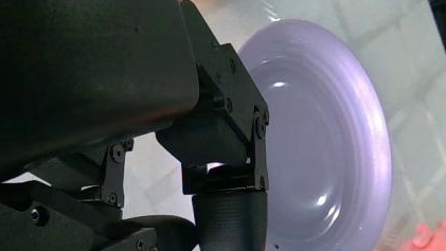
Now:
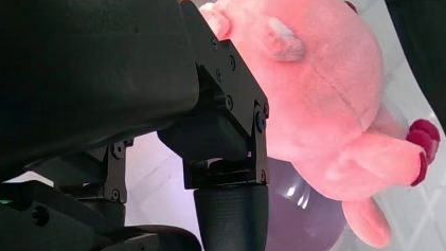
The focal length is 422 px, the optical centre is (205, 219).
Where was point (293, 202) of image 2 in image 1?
[323, 213]
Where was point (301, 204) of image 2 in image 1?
[331, 216]
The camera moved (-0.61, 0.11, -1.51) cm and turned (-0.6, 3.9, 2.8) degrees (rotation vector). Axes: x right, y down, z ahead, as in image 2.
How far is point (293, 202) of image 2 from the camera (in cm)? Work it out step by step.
Match in image 1: (323, 213)
Lens distortion: small
With the camera's turn undone = (323, 213) rotated by (0.6, -3.9, -2.8) degrees = (292, 204)
Parallax in y = 204 - 202 = 2 px, too small to triangulate
Estimated depth ≈ 37.9 cm
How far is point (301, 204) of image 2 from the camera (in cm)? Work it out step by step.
Match in image 1: (331, 216)
Lens distortion: small
With the camera's turn undone = (331, 216) rotated by (0.6, -3.9, -2.8) degrees = (300, 206)
Parallax in y = 206 - 204 = 2 px, too small to triangulate
Estimated depth ≈ 38.2 cm
